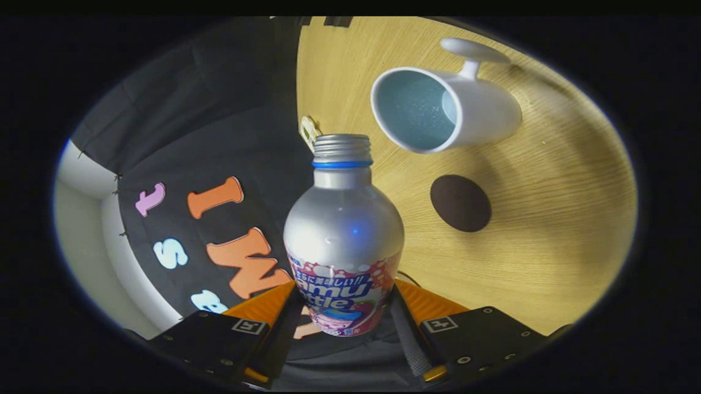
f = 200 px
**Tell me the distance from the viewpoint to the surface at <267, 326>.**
6.6 centimeters

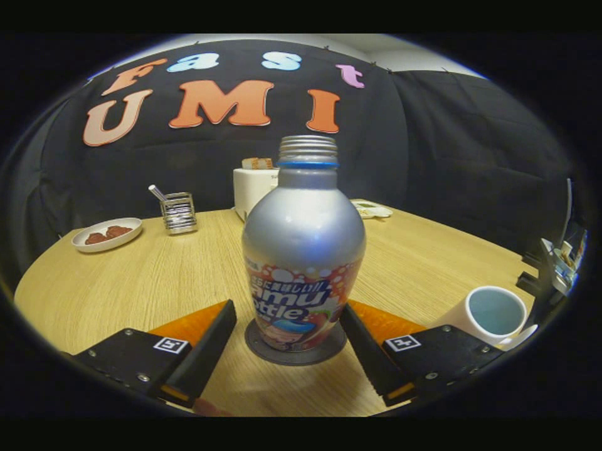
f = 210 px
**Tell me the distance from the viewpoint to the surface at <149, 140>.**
41.4 centimeters

